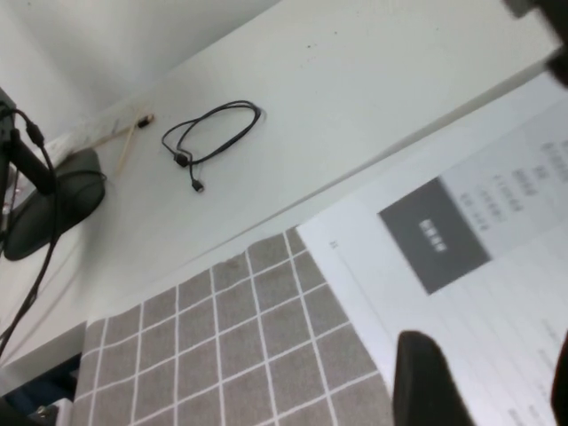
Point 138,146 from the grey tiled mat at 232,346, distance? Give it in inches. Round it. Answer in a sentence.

I'd say 19 inches.

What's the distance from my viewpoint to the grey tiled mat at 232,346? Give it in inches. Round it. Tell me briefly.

Approximately 18 inches.

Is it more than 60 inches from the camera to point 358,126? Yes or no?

No

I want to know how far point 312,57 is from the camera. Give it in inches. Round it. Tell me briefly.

29 inches, roughly.

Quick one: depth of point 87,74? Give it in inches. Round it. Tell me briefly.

40 inches, roughly.

